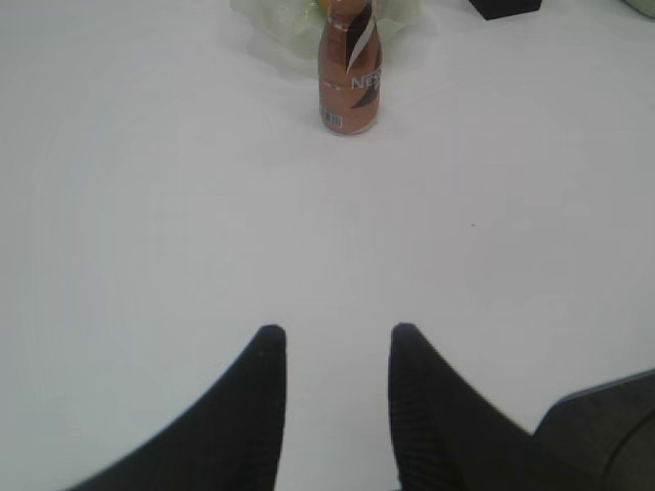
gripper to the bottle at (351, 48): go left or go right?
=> Right
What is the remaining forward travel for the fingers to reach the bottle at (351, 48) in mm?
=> About 344 mm
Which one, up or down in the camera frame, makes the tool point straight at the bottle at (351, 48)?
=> Up
